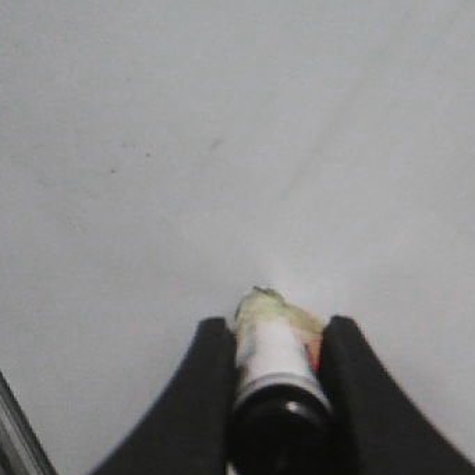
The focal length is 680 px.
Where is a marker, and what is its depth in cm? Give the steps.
Pixel: (280, 426)
Edges: (237, 392), (325, 397)
Span in the image = √((325 - 237)² + (397 - 392)²) = 88 px
Physical span ≈ 1.2 cm
Depth = focal length × physical span / span in the image = 680 × 1.2 / 88 = 9.3 cm
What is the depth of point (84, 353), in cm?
26.1
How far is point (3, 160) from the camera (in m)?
0.292
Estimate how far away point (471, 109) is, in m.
0.179
